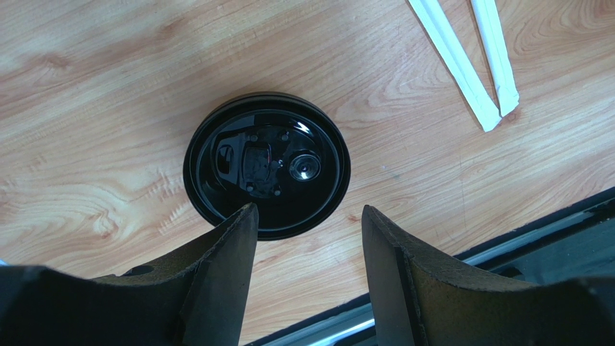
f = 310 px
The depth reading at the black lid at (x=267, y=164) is 0.181 m.
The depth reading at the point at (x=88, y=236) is 0.203 m.
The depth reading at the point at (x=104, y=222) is 0.199 m.
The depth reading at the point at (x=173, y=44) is 0.157 m.
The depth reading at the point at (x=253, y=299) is 0.260 m.
